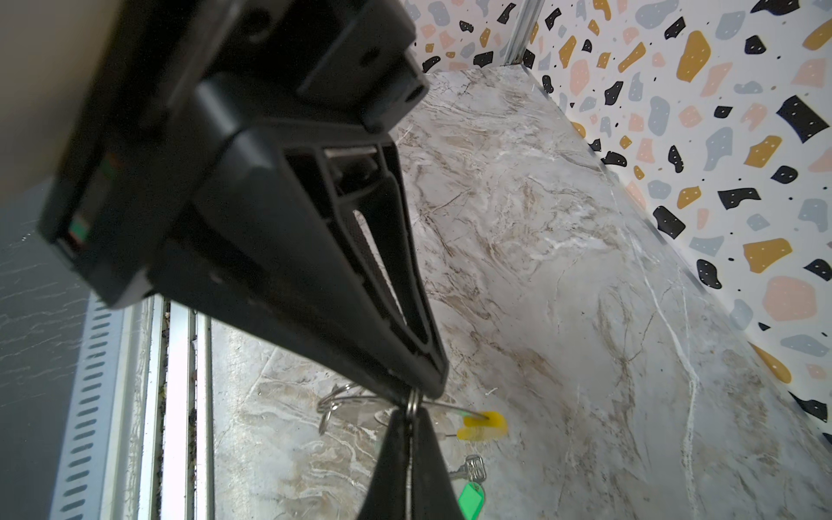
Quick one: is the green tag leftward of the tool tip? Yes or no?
no
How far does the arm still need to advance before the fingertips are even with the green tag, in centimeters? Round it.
~10 cm
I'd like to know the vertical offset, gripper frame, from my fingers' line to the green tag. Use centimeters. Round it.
down 26 cm
